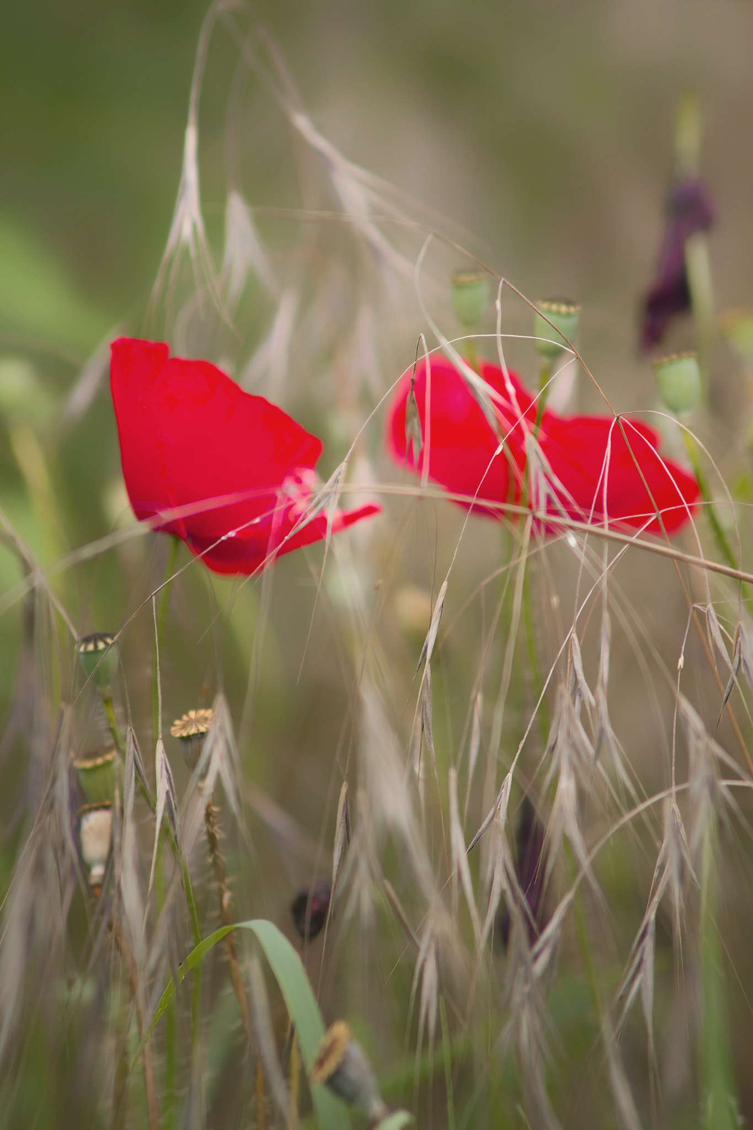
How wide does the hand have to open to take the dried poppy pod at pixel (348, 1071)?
0.9 centimetres
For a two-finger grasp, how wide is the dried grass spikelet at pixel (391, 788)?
0.8 centimetres
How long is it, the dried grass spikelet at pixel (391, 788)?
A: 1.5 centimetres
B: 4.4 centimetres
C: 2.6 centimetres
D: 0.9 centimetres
B
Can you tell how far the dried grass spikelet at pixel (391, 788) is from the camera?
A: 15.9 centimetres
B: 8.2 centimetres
A
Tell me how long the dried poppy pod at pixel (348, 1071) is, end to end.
1.6 centimetres
